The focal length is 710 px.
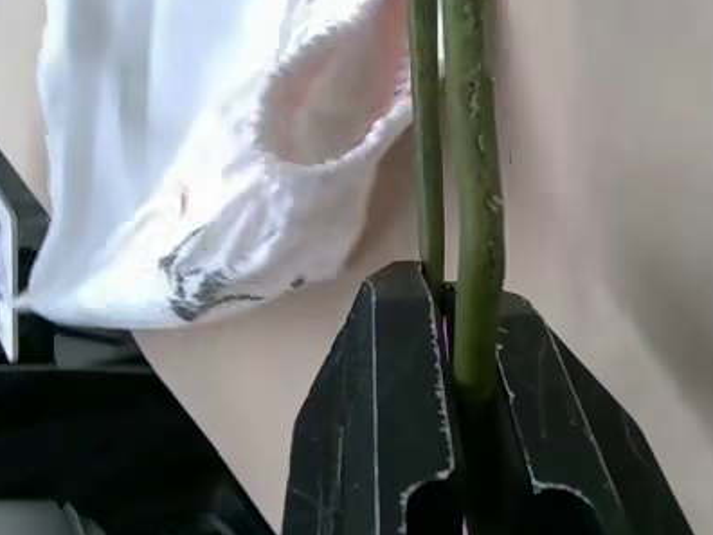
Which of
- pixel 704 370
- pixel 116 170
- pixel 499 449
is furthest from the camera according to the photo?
pixel 116 170

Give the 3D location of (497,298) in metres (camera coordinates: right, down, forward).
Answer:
(0.014, 0.003, 0.068)

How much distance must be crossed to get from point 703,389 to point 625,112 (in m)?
0.043

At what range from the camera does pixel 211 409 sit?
24.1 cm

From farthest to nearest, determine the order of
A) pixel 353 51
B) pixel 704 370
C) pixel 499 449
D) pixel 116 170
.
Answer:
1. pixel 116 170
2. pixel 353 51
3. pixel 704 370
4. pixel 499 449

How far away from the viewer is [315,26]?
15.6 cm

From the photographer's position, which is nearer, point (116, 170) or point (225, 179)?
point (225, 179)

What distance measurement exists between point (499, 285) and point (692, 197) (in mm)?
47

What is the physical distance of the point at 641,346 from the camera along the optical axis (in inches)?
4.29

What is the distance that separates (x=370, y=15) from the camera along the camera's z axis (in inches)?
5.67

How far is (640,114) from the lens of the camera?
0.104m

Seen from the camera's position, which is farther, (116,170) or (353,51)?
(116,170)

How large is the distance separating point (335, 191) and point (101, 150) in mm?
163

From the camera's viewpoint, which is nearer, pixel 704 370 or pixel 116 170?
pixel 704 370

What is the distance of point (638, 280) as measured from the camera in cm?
10.8

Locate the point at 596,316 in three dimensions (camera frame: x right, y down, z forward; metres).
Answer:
(0.039, 0.008, 0.115)

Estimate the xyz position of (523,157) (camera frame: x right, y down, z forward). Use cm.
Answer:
(2.9, -1.9, 12.4)

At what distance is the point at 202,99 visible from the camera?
208 mm

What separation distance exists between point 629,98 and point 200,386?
0.185m

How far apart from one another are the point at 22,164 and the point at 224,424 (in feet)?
0.860

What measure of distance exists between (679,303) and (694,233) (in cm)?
1.1

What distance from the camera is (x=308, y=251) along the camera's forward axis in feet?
0.557

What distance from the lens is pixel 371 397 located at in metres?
0.065
